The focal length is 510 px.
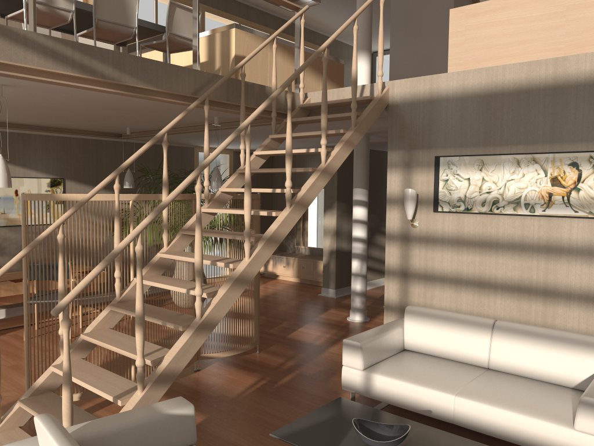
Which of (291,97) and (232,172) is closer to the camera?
(291,97)

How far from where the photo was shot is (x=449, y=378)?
356 centimetres

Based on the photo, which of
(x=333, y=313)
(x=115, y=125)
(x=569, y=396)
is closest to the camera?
(x=569, y=396)

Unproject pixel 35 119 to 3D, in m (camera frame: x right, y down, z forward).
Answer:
(-3.11, -1.23, 6.13)

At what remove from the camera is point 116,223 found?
3756mm

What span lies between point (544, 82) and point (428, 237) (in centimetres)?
154

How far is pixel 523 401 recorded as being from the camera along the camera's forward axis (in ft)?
10.5

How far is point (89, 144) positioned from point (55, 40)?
407 cm

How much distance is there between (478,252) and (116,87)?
10.4 feet

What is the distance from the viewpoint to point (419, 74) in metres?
8.48

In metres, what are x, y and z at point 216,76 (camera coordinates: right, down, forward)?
(-0.71, -1.30, 4.56)

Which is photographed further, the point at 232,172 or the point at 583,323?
the point at 232,172

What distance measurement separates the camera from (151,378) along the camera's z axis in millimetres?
2976

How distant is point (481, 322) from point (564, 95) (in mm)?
1794

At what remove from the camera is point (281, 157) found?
33.2ft

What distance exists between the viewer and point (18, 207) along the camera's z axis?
662 cm

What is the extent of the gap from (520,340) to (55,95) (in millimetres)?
4230

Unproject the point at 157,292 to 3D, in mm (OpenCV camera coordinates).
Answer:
(-2243, 1114, 8270)

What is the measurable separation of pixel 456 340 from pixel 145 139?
17.9ft

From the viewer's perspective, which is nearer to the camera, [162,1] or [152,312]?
[152,312]

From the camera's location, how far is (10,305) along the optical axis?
6.62m

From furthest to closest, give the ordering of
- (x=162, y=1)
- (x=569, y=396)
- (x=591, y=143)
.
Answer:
(x=162, y=1), (x=591, y=143), (x=569, y=396)

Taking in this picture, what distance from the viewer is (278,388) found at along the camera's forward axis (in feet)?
14.4
